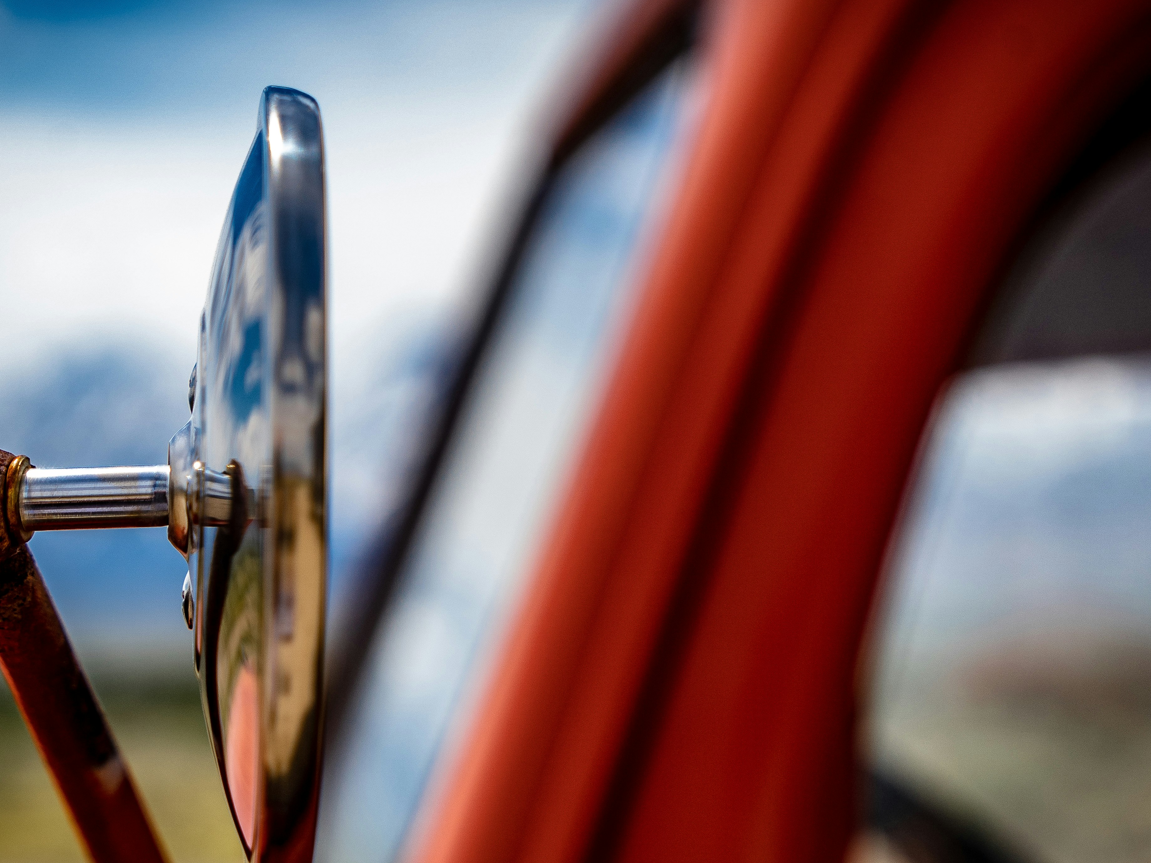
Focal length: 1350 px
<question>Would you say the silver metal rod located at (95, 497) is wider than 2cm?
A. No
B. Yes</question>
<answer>A</answer>
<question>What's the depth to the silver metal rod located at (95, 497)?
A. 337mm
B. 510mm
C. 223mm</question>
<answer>C</answer>
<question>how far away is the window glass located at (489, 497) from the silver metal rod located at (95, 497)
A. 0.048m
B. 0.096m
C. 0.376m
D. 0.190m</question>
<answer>C</answer>
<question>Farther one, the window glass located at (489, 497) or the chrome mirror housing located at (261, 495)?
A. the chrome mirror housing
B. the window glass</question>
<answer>B</answer>
